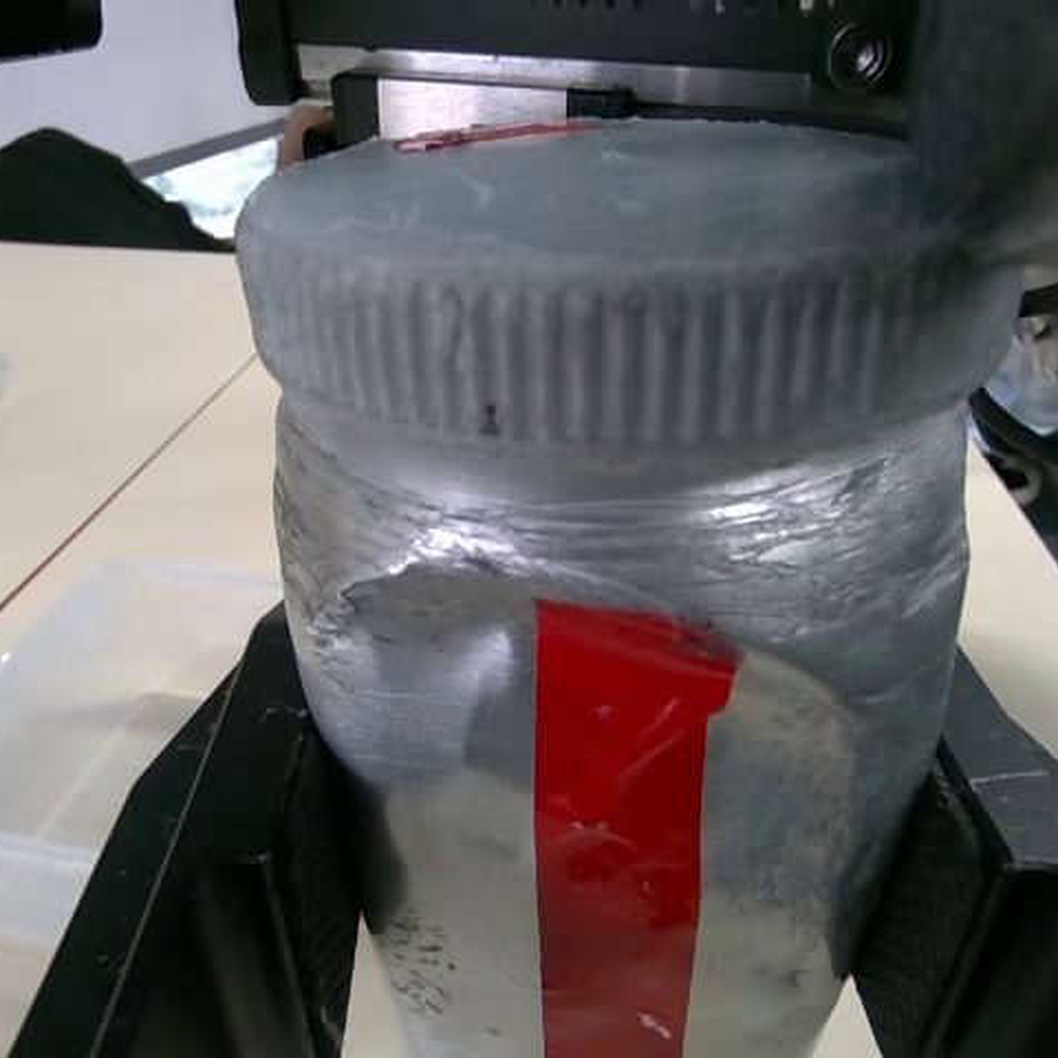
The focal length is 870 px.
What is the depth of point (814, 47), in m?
0.065
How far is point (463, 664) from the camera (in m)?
0.057
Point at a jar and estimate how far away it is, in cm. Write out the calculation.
Pixel: (596, 710)
Endpoints: (285, 589), (962, 589)
Size in the image = 962 − 285 = 677 px
Real size ≈ 4.8 cm
Depth = focal length × real size / size in the image = 870 × 4.8 / 677 = 6.2 cm
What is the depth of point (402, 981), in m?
0.078
